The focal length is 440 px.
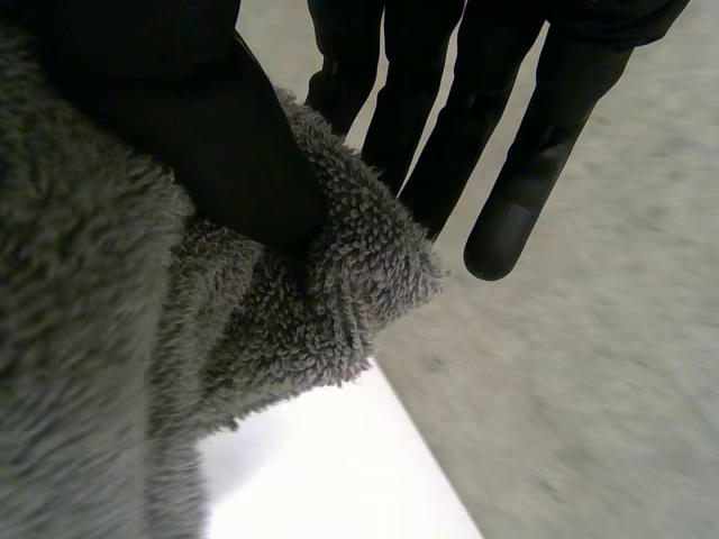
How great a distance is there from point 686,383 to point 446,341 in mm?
276

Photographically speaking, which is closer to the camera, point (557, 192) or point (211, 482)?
point (211, 482)

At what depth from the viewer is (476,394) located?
58.7cm

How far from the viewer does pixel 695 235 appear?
1.644ft

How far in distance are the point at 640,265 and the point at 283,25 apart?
654 mm

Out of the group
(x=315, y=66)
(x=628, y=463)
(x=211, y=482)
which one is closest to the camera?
(x=211, y=482)

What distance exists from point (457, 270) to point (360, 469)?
0.294 meters

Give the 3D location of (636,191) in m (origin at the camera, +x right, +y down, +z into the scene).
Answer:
(0.337, -0.089, 0.527)

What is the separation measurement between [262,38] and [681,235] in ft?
2.276

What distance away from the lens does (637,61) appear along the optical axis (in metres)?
0.534

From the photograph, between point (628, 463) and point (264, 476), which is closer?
point (264, 476)

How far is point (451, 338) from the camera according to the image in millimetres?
605

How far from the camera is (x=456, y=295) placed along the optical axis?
0.605 m

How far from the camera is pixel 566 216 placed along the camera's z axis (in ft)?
1.825

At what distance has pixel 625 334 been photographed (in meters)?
0.523

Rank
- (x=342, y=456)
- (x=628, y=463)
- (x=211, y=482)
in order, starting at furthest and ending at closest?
1. (x=628, y=463)
2. (x=342, y=456)
3. (x=211, y=482)

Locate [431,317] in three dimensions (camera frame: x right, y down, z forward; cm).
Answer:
(10.6, 7.1, 61.7)

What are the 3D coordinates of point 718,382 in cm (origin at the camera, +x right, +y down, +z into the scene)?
(40.2, 12.9, 48.6)

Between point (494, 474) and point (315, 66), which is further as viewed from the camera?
point (315, 66)

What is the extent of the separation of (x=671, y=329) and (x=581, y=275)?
0.367 ft

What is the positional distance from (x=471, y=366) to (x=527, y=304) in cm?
11.0

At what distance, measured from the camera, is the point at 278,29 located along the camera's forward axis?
0.748 meters

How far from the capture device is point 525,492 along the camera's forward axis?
1.827 feet
